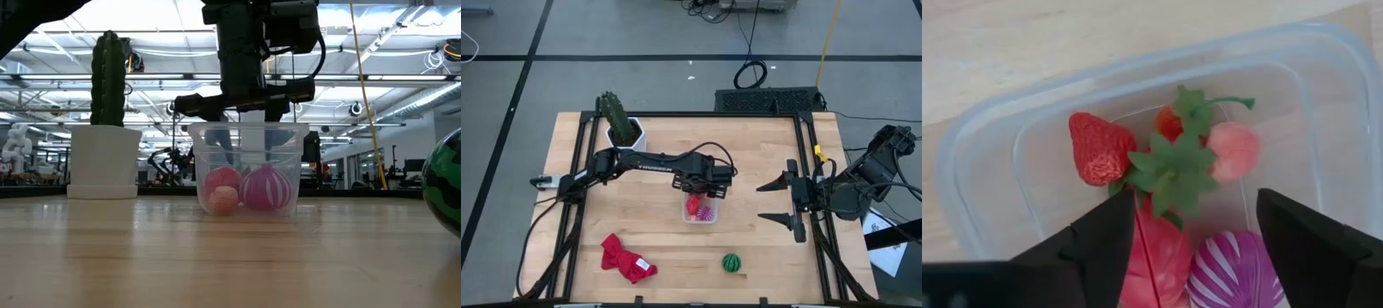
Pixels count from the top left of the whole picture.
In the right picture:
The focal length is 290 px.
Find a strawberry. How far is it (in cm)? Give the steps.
Position in the image: (1099, 148)
Edges: (1100, 118), (1110, 181)
Size in the image = √((1110 − 1100)² + (181 − 118)²) = 64 px
True size ≈ 3.0 cm
Depth = focal length × true size / size in the image = 290 × 3.0 / 64 = 13.6 cm
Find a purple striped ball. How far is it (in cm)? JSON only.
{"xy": [1232, 275], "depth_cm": 14.3}
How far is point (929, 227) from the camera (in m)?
0.17
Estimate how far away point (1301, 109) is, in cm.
16.5
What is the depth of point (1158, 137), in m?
0.13
